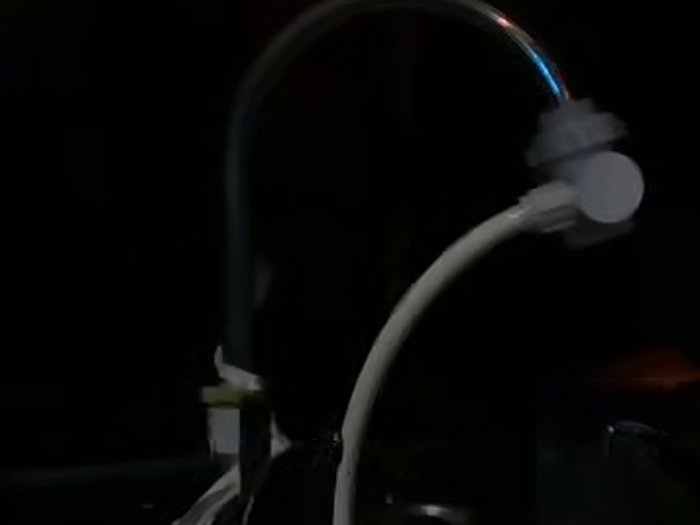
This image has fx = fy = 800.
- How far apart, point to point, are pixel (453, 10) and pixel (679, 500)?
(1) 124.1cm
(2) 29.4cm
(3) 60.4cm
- (2)
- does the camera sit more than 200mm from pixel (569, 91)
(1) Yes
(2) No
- (1)
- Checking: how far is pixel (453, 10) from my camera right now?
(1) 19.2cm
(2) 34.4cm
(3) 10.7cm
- (2)
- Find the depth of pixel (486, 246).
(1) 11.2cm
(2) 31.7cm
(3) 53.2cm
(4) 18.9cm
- (2)
